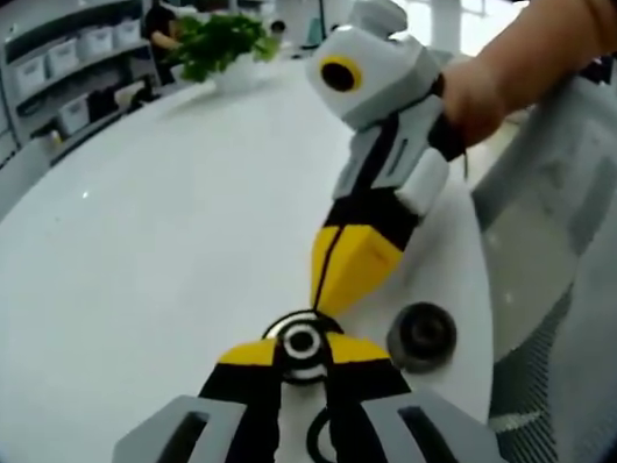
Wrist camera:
### Depth to point 488,178, please. Answer in inches.
9.0 inches

### Point 422,31 to point 468,327, how far (inches)?
187.7 inches

### What's the distance from my viewpoint to point 468,327 (inches)?
5.3 inches

### How far into the scene is point 373,147, counting from the camera (inches)?
5.9 inches

### Find the real distance, not the image one, between point 182,314 and point 311,400. Answer in inches.
4.3 inches

### Who's closer to the camera, point 422,31 or point 311,400?
Point 311,400

### Which object has the greater depth, point 182,314 or point 291,143?
Point 291,143

### Give an estimate of the distance between point 373,147 and point 488,178. Answer in inches.
7.3 inches

